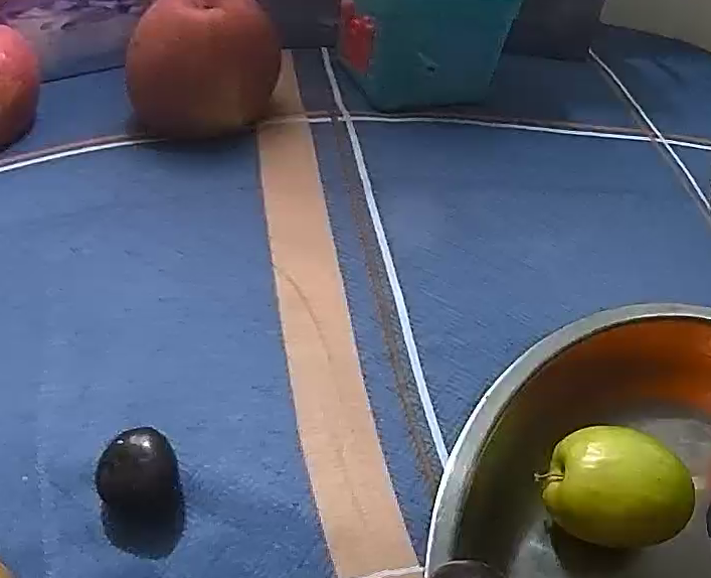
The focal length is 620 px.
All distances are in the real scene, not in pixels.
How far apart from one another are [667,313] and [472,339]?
0.250ft

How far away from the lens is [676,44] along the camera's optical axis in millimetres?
488

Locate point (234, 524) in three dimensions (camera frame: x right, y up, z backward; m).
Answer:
(-0.039, -0.070, -0.178)

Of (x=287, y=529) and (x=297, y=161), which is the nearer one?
(x=287, y=529)

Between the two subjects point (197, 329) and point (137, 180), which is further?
point (137, 180)

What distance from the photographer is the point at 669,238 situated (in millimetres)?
293

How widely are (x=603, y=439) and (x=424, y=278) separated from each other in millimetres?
103

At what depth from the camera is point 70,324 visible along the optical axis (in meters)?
0.221

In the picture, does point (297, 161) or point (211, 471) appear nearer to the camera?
point (211, 471)

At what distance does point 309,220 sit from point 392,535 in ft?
0.455

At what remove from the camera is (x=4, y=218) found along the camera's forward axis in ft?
0.841

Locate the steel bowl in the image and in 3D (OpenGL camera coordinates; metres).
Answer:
[480,437], at (0.036, -0.042, -0.171)

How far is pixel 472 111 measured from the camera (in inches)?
13.34

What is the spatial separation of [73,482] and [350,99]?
242 millimetres

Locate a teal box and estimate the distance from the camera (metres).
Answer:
(422, 25), 0.291 metres

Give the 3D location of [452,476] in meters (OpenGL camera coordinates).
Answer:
(0.026, -0.052, -0.163)

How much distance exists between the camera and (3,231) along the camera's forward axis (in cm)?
25.1

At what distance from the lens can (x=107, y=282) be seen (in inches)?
9.26

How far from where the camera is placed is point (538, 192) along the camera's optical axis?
0.298 meters
